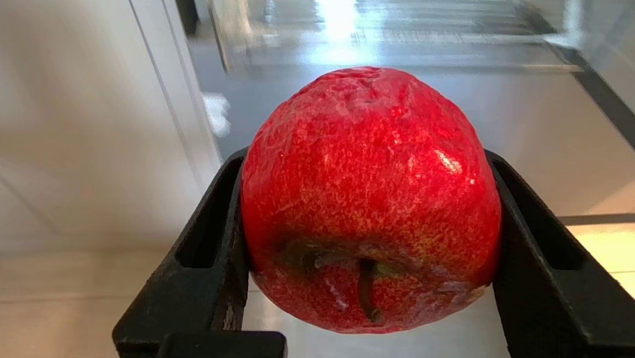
Q: Between the spot at pixel (387, 357) and the spot at pixel (607, 82), which is nearer the lens?
A: The spot at pixel (607, 82)
Q: How far away from the viewer does the spot at pixel (75, 175) sit? [cm]
A: 92.9 centimeters
Q: Which is the more faraway one, the spot at pixel (87, 223) or the spot at pixel (82, 51)?
A: The spot at pixel (87, 223)
Q: how far away is the spot at pixel (627, 220) from the camera in this shot
[cm]
A: 126.7 centimeters
